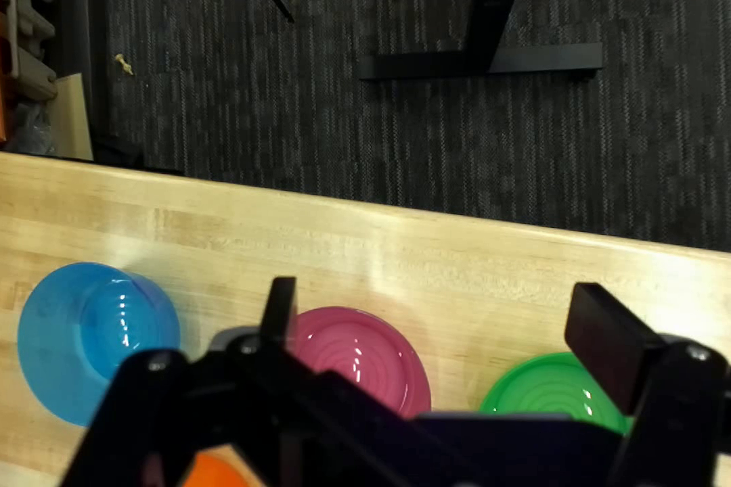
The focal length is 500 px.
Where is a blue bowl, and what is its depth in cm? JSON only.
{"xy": [97, 313], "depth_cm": 40.6}
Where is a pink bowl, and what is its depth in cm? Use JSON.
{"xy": [344, 342], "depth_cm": 35.9}
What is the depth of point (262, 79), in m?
1.384
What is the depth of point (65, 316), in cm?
39.6
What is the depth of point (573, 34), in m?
1.213
